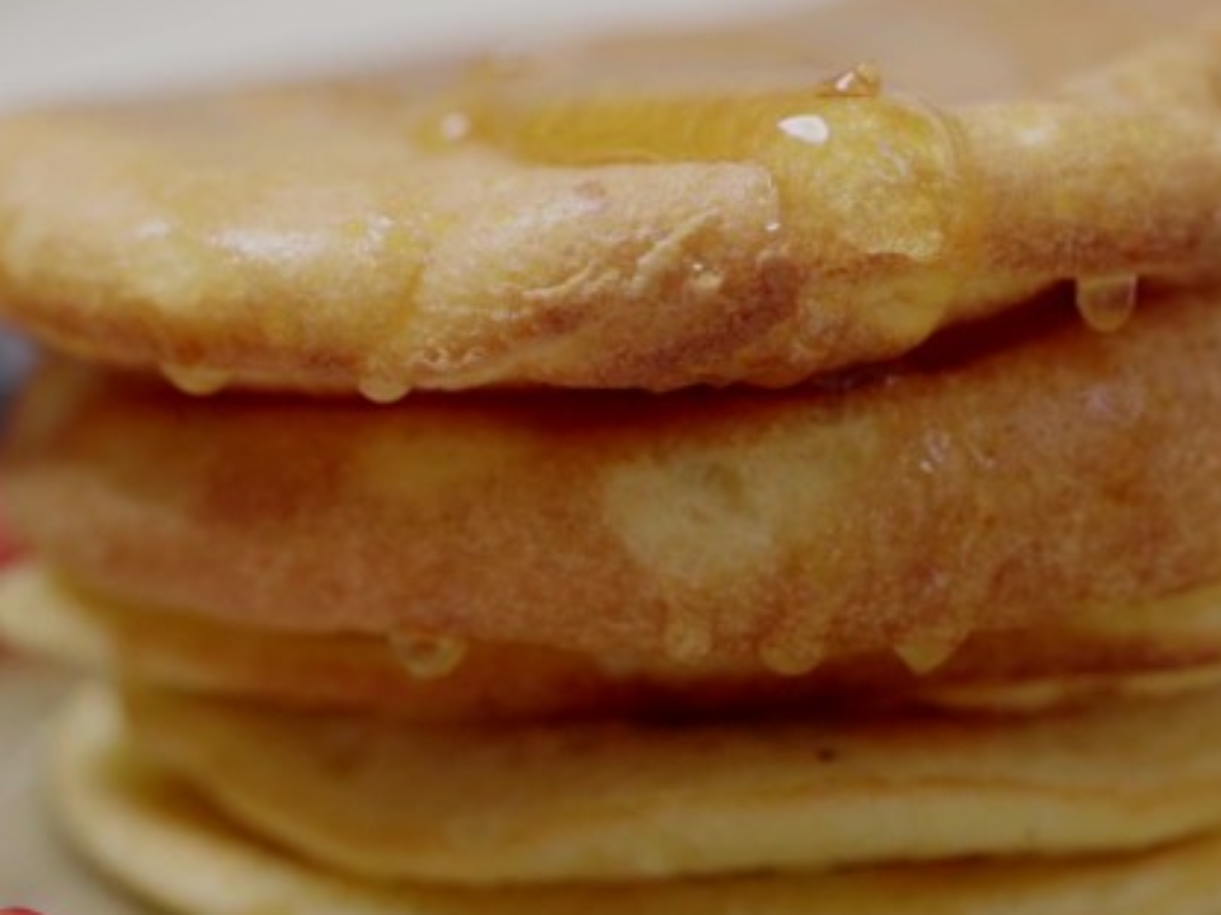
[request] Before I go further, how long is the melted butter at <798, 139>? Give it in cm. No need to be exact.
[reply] 3 cm
